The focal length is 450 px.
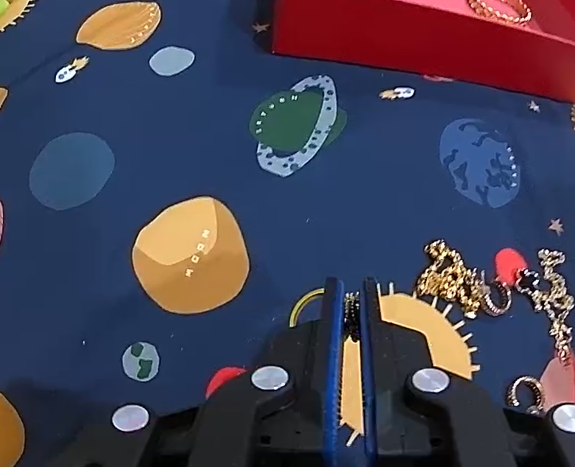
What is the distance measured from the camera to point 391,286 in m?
0.183

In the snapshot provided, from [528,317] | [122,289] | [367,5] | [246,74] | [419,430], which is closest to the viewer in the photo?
[419,430]

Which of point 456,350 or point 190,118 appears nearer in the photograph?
point 456,350

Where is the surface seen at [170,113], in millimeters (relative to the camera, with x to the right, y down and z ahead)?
(-57, -56, 208)

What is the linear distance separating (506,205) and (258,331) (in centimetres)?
14.1

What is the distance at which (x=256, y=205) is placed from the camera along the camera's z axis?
190 mm

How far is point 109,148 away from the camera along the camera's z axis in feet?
0.632

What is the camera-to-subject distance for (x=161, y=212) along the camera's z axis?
0.181m

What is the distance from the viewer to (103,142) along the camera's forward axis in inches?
7.63

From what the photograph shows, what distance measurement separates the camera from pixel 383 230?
19.5 centimetres

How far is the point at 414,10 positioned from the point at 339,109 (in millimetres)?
67

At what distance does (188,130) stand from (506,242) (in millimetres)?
162

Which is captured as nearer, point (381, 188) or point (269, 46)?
point (381, 188)

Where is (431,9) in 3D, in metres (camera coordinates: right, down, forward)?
(0.074, -0.116, 0.208)

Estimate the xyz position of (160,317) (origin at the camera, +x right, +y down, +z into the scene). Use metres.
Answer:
(-0.047, 0.032, 0.162)

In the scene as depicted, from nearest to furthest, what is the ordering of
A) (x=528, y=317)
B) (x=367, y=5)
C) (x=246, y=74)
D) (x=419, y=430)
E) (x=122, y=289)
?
(x=419, y=430) < (x=122, y=289) < (x=528, y=317) < (x=367, y=5) < (x=246, y=74)

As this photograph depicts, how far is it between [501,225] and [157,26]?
8.66 inches

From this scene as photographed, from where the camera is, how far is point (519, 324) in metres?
0.182

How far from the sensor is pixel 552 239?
0.684 feet

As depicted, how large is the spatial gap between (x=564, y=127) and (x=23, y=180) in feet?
1.032

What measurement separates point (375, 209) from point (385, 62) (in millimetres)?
99

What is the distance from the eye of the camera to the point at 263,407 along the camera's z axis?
78 mm

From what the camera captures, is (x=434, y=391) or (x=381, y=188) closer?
(x=434, y=391)
